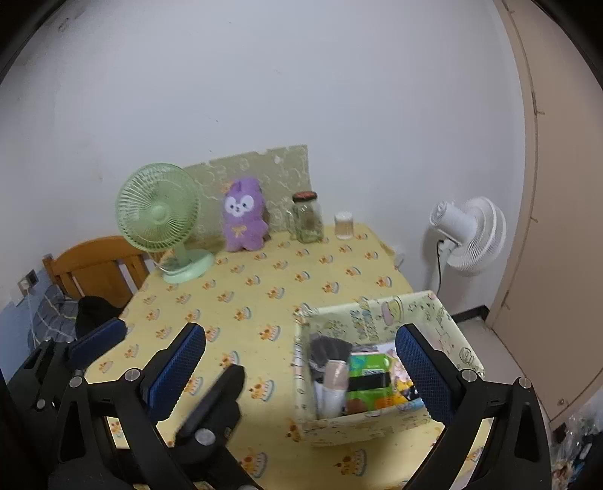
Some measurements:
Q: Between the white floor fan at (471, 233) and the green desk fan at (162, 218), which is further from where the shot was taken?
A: the white floor fan
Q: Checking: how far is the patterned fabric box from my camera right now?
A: 22.0cm
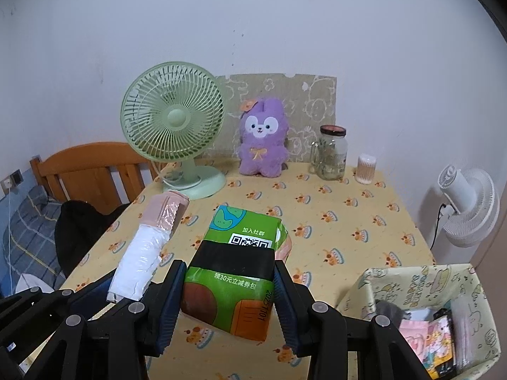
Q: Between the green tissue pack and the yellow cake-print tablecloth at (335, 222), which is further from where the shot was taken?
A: the yellow cake-print tablecloth
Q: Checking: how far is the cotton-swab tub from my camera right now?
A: 49.5cm
